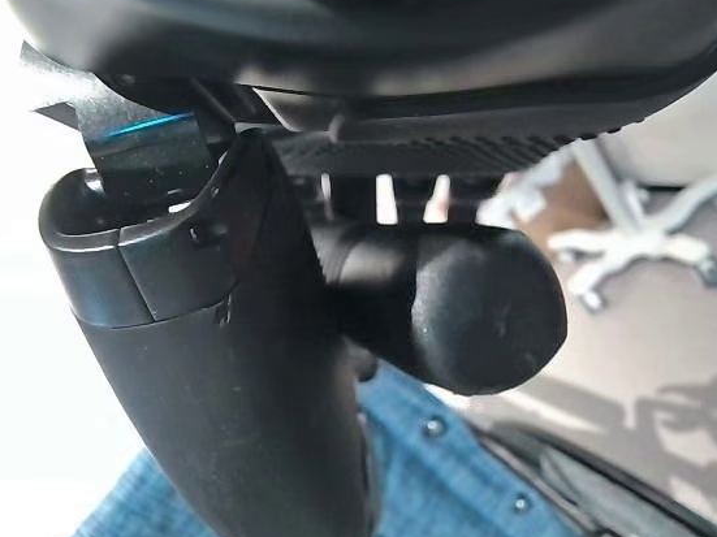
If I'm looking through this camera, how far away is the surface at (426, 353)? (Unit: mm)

Its depth is about 68mm.

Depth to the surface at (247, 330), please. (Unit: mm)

Somewhere near 60mm.

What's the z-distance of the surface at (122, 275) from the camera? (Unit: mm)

The surface at (122, 275) sits about 53mm away.

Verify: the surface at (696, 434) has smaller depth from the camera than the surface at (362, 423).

no

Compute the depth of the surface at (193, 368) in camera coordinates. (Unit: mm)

The camera is 60mm from the surface at (193, 368).

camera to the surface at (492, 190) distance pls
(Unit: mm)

104mm or so.

